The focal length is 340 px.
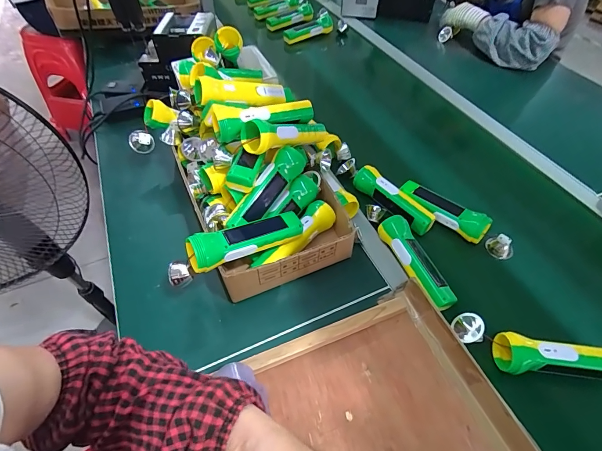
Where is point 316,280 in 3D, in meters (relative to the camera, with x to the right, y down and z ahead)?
(0.025, 0.090, 0.554)

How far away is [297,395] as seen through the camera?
43.6cm

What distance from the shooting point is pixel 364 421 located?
42.0cm

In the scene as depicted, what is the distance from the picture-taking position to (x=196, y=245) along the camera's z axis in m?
0.448

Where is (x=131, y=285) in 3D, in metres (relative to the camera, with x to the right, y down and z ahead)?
(-0.273, 0.097, 0.549)

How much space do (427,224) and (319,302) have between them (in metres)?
0.232

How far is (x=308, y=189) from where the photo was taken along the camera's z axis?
0.582 meters

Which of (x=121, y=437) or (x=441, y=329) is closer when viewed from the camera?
(x=121, y=437)

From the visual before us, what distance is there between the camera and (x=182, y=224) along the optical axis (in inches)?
24.57

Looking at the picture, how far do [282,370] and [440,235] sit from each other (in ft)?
1.202

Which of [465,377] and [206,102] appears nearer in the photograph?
[465,377]

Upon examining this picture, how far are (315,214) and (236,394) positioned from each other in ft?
1.057

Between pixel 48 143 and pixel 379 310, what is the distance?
607 millimetres

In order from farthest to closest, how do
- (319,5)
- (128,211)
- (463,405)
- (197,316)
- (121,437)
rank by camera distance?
(319,5) → (128,211) → (197,316) → (463,405) → (121,437)

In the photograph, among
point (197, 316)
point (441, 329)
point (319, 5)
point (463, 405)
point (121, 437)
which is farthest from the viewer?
point (319, 5)

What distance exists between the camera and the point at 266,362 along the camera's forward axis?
0.449 meters

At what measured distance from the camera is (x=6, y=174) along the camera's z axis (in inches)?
22.63

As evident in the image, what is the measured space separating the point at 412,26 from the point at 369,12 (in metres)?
0.165

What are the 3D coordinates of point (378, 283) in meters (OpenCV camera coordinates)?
(0.124, 0.093, 0.544)

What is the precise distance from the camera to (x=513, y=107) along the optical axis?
1.067 meters

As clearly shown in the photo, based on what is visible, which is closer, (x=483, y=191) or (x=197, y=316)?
(x=197, y=316)

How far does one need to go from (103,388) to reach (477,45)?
3.943 feet

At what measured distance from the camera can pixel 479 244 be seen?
1.987ft
